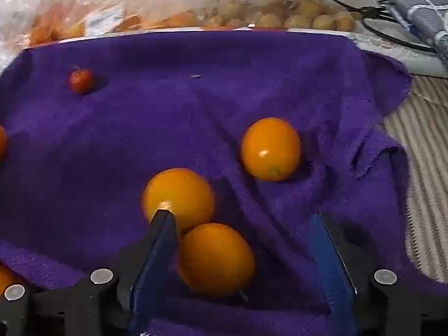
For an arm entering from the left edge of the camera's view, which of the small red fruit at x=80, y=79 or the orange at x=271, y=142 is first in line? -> The small red fruit.
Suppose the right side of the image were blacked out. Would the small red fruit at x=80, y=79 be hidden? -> No.
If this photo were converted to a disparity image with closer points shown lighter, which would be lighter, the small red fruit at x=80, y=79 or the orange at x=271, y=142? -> The orange.
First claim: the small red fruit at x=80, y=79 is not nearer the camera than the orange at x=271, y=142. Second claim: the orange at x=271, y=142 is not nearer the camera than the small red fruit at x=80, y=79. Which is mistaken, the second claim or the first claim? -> The second claim.
